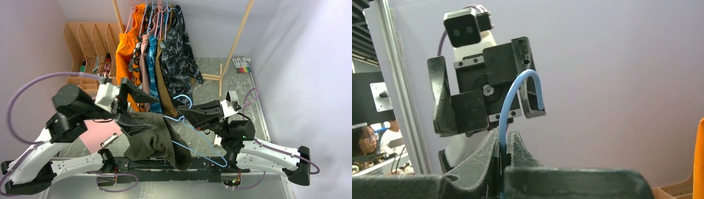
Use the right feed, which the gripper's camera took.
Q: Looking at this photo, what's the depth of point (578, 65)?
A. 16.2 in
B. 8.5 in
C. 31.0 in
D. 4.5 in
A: C
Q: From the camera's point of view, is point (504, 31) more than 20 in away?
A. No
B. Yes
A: B
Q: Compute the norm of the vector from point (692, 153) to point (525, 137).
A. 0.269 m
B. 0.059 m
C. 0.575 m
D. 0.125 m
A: C
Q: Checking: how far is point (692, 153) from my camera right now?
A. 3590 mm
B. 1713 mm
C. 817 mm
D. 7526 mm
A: C
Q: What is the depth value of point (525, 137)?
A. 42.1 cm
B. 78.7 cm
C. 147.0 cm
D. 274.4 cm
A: B
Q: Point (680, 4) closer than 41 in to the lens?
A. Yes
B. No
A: A
